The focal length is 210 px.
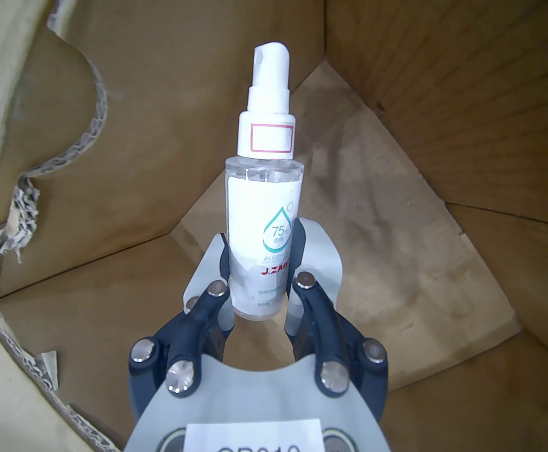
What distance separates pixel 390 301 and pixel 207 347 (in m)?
0.174

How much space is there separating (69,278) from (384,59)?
22.6 centimetres

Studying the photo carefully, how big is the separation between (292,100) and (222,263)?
140 mm

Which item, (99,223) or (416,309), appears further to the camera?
(416,309)

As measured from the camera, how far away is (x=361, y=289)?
0.611 feet

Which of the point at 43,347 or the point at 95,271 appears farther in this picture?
the point at 95,271

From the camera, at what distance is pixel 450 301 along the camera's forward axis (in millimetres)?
169

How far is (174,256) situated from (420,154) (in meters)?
0.231

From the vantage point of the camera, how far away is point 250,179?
89mm

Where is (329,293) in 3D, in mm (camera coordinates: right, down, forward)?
(27, 29, 87)

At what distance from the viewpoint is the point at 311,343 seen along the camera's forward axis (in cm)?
7.2

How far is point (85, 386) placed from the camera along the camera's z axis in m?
0.110

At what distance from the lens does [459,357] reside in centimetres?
17.7

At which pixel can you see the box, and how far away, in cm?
(385, 214), 16.5 cm

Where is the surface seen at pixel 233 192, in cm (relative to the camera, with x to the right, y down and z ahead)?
(-1.5, -1.5, 9.6)

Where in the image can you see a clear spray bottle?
(263, 188)

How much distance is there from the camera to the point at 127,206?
129mm

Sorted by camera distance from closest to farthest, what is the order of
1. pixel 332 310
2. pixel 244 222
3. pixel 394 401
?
1. pixel 332 310
2. pixel 244 222
3. pixel 394 401

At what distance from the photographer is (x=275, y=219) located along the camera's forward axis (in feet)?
0.315
